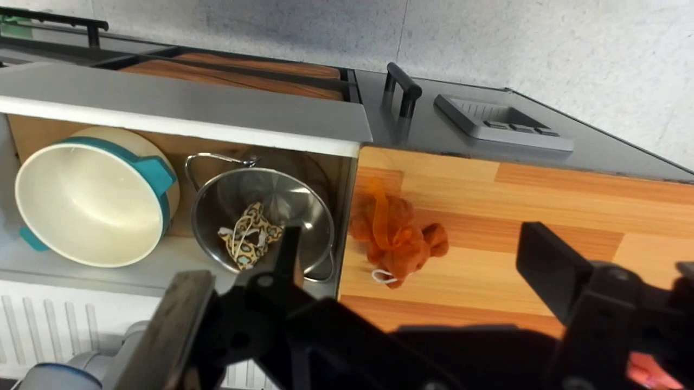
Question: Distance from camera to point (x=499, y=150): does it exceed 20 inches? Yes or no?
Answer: no

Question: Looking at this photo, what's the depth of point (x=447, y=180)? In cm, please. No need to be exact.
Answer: It's roughly 29 centimetres from the lens.

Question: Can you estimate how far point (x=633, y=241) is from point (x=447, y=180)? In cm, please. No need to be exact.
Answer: I'd say 16 centimetres.

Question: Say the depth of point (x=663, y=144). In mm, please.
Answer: Roughly 851 millimetres from the viewpoint.

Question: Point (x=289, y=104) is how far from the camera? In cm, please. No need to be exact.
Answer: Roughly 38 centimetres from the viewpoint.

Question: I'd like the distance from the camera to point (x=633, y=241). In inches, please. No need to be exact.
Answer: Maybe 12 inches.

